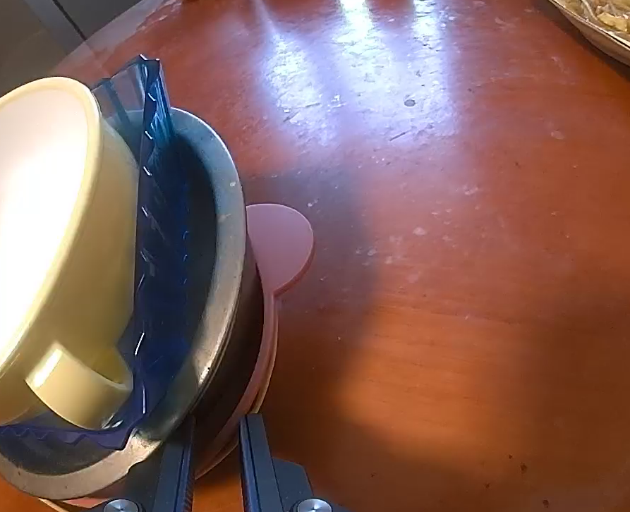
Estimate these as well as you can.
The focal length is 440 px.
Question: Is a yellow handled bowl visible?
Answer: Yes

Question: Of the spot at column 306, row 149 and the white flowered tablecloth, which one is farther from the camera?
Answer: No white flowered tablecloth in this image

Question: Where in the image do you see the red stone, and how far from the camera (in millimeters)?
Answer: Not in frame

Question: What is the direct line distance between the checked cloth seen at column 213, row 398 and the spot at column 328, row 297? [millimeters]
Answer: Not in this picture

